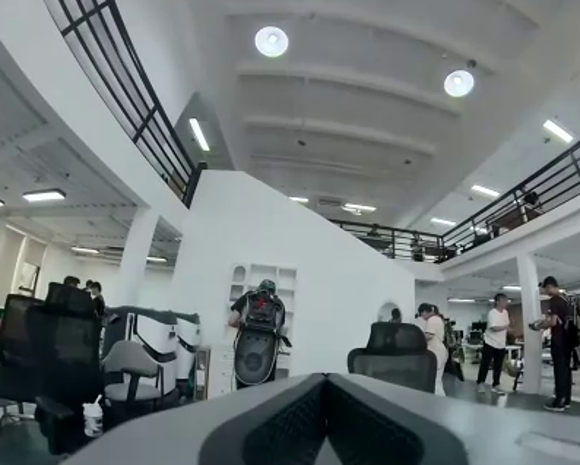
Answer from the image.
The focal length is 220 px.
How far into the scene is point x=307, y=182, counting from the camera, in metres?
8.01
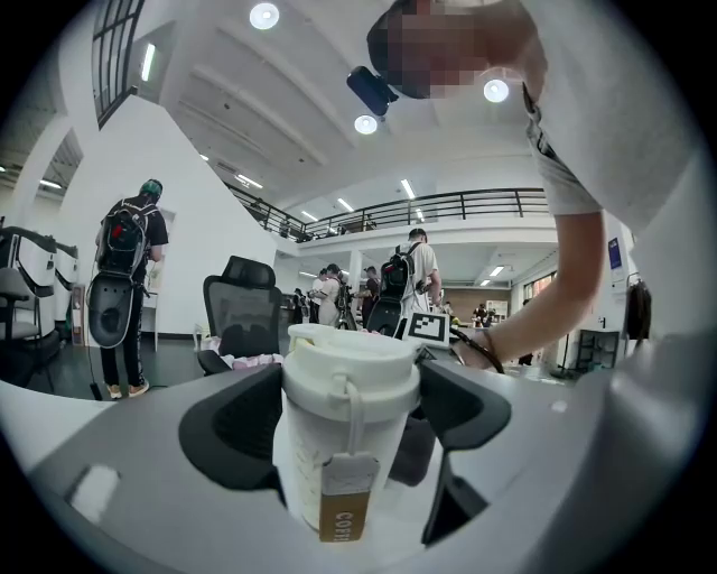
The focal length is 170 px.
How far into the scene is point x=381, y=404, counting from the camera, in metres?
0.06
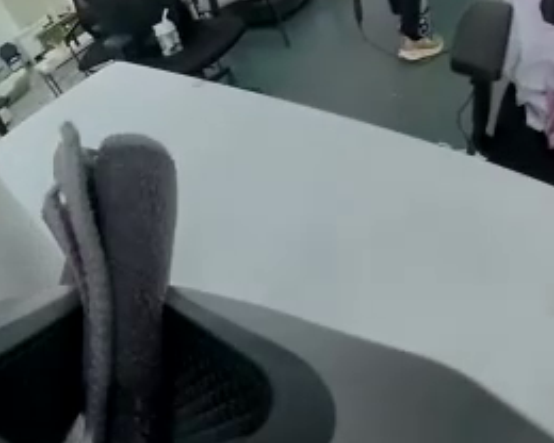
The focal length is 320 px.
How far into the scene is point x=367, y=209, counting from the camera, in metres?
0.27
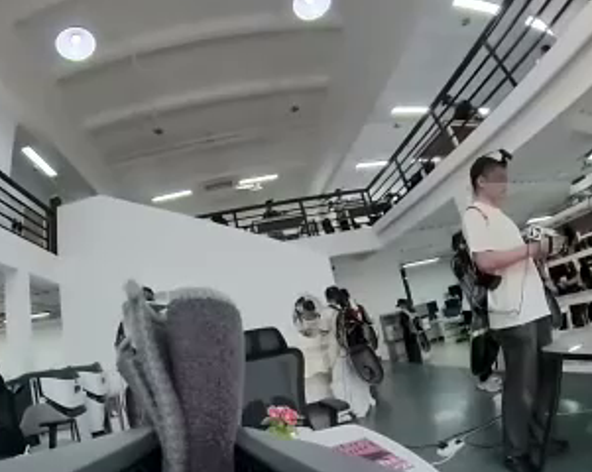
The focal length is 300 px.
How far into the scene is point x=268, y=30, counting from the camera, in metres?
5.37
